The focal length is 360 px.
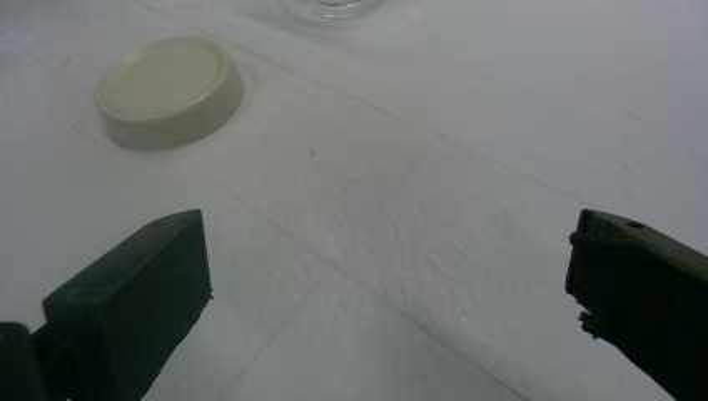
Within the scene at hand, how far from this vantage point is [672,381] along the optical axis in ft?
0.216

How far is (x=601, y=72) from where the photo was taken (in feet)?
0.733

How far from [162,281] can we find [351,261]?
10.2 centimetres

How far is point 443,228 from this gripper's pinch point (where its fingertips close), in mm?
68

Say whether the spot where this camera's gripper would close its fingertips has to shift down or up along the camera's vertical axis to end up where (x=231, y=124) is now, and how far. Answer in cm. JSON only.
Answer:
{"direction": "up", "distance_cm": 5.2}

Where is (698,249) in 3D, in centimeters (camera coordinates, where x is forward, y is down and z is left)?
(15.7, 2.2, -15.0)

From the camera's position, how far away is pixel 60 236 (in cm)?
18.1

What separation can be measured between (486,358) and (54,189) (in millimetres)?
233

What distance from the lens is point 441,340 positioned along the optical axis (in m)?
0.144

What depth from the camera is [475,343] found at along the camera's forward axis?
0.142 metres

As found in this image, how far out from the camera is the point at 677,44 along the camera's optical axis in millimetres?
234

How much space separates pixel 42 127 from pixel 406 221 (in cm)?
23.5

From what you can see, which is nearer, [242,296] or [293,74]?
[242,296]

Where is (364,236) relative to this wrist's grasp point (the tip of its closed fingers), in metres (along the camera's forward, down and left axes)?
(0.059, 0.011, 0.003)

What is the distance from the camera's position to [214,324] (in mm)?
152

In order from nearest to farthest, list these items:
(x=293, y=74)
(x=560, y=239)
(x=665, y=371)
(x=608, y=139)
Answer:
1. (x=665, y=371)
2. (x=560, y=239)
3. (x=608, y=139)
4. (x=293, y=74)

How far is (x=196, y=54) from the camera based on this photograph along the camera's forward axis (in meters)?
0.228

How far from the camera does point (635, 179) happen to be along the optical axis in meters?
0.178

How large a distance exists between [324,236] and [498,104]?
13.0 centimetres

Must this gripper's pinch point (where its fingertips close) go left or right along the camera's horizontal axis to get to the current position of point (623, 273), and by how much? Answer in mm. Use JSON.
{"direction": "right", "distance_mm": 46}

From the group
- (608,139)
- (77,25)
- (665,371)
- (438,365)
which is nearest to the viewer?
(665,371)

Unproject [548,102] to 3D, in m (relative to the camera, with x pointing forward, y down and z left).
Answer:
(0.211, -0.057, -0.114)

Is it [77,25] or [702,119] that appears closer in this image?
[702,119]

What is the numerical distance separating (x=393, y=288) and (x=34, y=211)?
0.192m

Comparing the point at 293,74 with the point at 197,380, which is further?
the point at 293,74

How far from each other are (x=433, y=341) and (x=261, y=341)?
0.069 m

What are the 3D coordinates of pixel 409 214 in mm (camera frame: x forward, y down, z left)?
(176, 7, -27)
